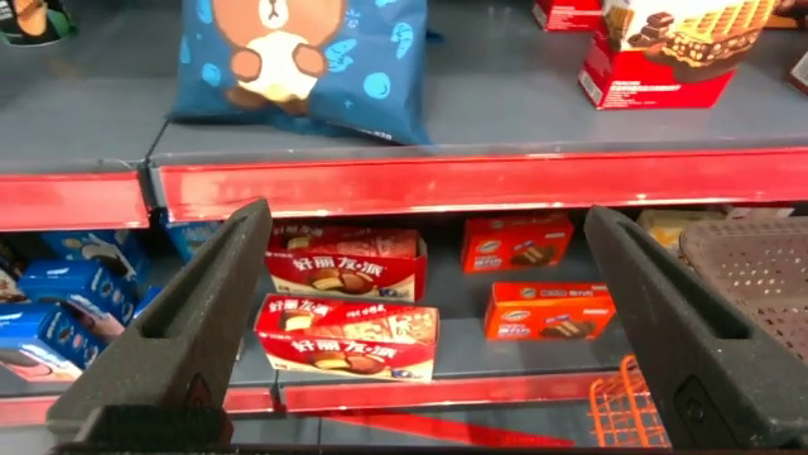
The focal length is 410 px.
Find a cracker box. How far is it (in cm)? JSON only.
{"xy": [369, 340], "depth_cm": 50.7}
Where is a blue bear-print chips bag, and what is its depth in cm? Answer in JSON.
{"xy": [298, 65], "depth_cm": 24.4}
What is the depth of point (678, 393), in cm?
8.2
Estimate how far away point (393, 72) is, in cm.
25.0
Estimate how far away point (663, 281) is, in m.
0.089
